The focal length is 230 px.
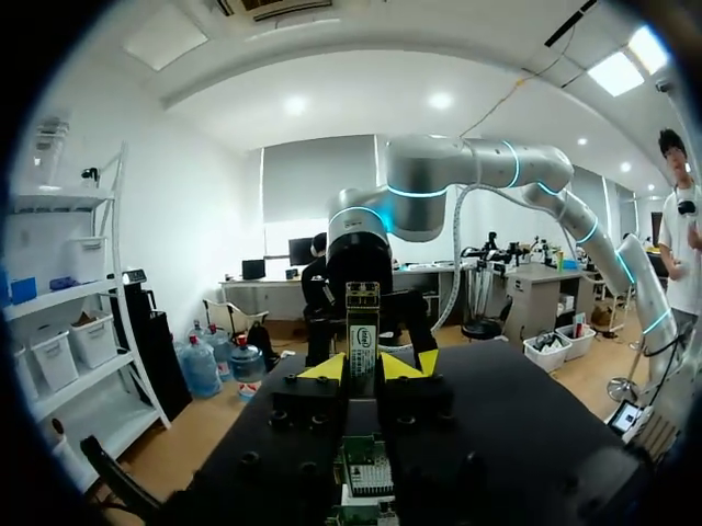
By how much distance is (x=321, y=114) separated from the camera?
2180 millimetres

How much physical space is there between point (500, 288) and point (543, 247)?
3.639 feet

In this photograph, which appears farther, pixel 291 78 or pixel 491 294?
pixel 491 294

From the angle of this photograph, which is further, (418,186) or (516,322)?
(516,322)

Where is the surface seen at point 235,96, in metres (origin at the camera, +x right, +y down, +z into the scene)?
(-1.209, -1.634, 1.496)

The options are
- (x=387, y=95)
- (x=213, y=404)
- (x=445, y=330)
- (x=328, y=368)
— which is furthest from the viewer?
(x=445, y=330)

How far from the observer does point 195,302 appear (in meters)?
1.926

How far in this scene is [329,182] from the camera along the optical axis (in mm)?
2896

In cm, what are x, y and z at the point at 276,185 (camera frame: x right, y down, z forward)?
(-119.4, -115.6, 294.5)

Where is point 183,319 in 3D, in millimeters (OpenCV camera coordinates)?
(-1729, 500, 1708)

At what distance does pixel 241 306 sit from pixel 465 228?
10.553 ft

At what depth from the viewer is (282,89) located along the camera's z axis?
158.0 centimetres

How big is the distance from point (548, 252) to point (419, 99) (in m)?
2.441

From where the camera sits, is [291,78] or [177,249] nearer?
[291,78]

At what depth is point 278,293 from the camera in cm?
308.5

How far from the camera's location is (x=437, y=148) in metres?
0.294

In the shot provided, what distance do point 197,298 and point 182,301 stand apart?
0.244 meters

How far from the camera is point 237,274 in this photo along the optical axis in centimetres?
278.6

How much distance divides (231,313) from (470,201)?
3.079 metres

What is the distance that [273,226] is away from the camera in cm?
301.7

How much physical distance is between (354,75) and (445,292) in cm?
258.1

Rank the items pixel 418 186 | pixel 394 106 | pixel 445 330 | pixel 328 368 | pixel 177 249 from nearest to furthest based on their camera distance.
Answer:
1. pixel 328 368
2. pixel 418 186
3. pixel 177 249
4. pixel 394 106
5. pixel 445 330

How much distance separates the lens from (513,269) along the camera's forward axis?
188.3 cm
